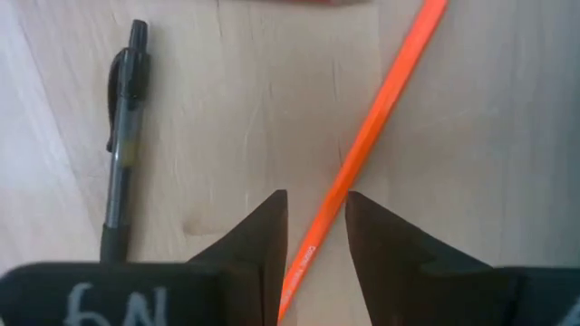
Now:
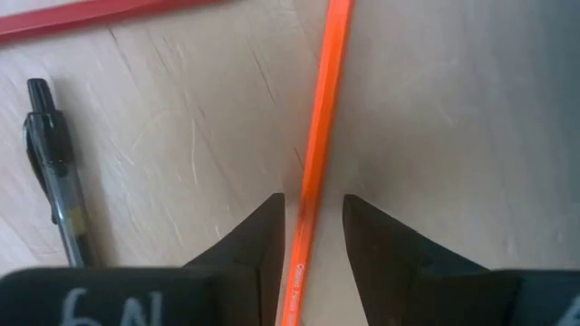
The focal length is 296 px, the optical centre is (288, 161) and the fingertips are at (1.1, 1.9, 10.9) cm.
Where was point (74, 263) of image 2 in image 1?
[113, 192]
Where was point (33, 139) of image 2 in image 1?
[121, 71]
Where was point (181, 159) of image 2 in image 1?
[238, 126]
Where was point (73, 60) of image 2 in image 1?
[175, 14]
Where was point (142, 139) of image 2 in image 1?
[210, 99]
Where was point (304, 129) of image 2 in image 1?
[352, 130]
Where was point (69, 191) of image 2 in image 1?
[131, 125]
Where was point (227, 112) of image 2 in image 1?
[293, 98]
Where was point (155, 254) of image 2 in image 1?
[184, 205]
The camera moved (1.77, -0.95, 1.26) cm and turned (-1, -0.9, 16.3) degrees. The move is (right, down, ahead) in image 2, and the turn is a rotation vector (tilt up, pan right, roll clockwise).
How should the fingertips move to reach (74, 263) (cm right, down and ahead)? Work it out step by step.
Match in image 1: (113, 192)
Lens distortion: small
Corrected for the turn = (113, 192) rotated by (1, 0.9, -16.3) degrees = (134, 233)
Parallax in x = 134 − 74 = 60 px
Pixels from centre = 134 − 288 = -154 px
Depth = (focal length × move right − pixels from centre × move ahead) / parallax = (296 × 1.77 − (-154) × 1.26) / 60 = (523.92 − (-194.04)) / 60 = 717.96 / 60 = 12.0 cm
Right of the camera = (x − centre x) × depth / focal length = (74 − 288) × 12.0 / 296 = -8.7 cm
Down from the camera = (y − centre y) × depth / focal length = (263 − 161) × 12.0 / 296 = 4.1 cm
From the fingertips = (right, down, depth) − fingertips = (-8.7, 4.1, 12.0) − (1.1, 1.9, 10.9) = (-9.8, 2.2, 1.1) cm
Would the fingertips close on that exact spot? no
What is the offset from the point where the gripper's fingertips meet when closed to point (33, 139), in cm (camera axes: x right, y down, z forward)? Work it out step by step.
Match in image 1: (121, 71)
Lens distortion: small
Corrected for the turn = (121, 71) rotated by (1, 0.9, -16.3) degrees = (107, 116)
Parallax in x = 107 − 33 = 74 px
Pixels from centre = 107 − 288 = -181 px
Depth = (focal length × move right − pixels from centre × move ahead) / parallax = (296 × 1.77 − (-181) × 1.26) / 74 = (523.92 − (-228.06)) / 74 = 751.98 / 74 = 10.2 cm
Right of the camera = (x − centre x) × depth / focal length = (33 − 288) × 10.2 / 296 = -8.8 cm
Down from the camera = (y − centre y) × depth / focal length = (139 − 161) × 10.2 / 296 = -0.8 cm
From the fingertips = (right, down, depth) − fingertips = (-8.8, -0.8, 10.2) − (1.1, 1.9, 10.9) = (-9.9, -2.7, -0.7) cm
Would the fingertips close on that exact spot? no
